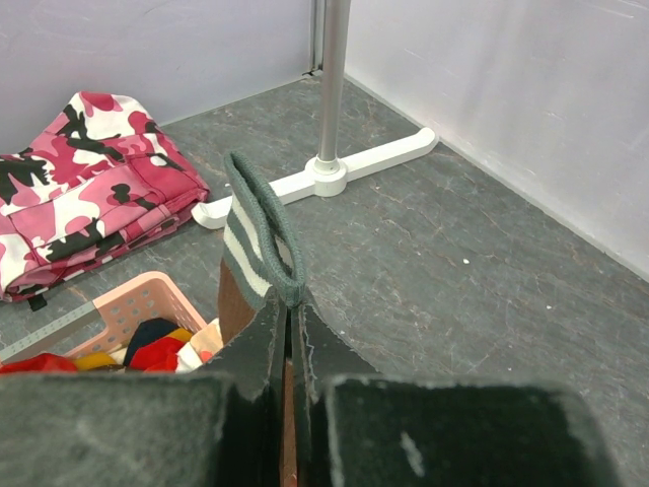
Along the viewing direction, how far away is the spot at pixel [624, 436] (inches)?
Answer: 15.8 inches
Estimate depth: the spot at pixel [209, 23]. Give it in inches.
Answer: 27.9 inches
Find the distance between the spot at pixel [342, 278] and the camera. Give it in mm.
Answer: 504 millimetres
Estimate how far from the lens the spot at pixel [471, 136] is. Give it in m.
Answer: 0.675 metres
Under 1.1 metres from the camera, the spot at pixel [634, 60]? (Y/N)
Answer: Y
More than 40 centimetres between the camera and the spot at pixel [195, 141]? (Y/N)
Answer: Y
